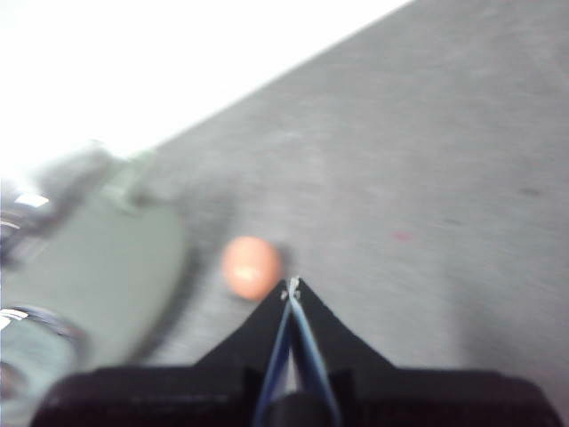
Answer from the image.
end effector tip to the egg located at 252,260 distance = 18.7 centimetres.
